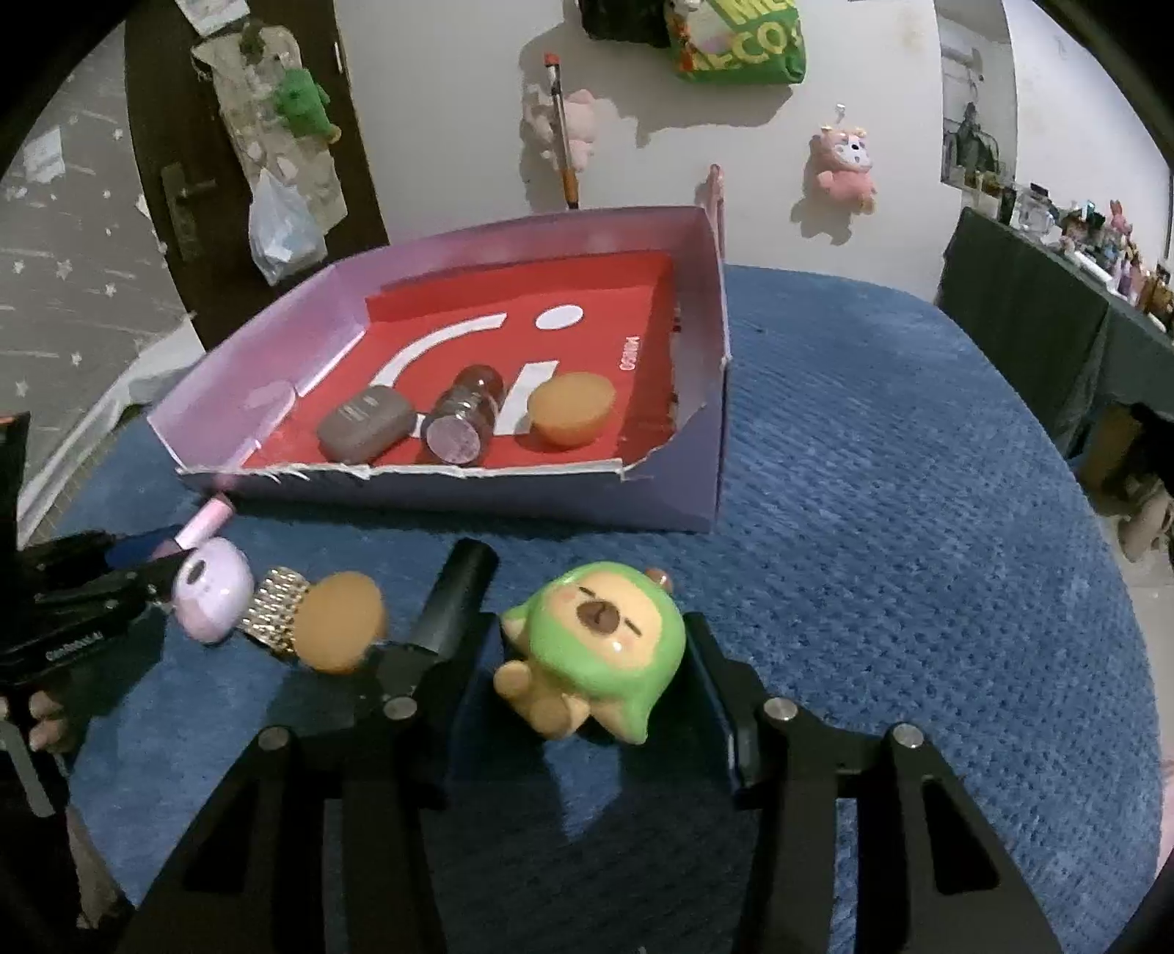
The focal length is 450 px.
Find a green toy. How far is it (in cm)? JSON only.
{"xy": [601, 634], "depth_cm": 9.5}
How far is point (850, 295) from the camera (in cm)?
29.0
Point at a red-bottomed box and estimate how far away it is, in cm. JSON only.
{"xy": [613, 293], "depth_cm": 28.8}
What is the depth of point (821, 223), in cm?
95.8
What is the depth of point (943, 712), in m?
0.09
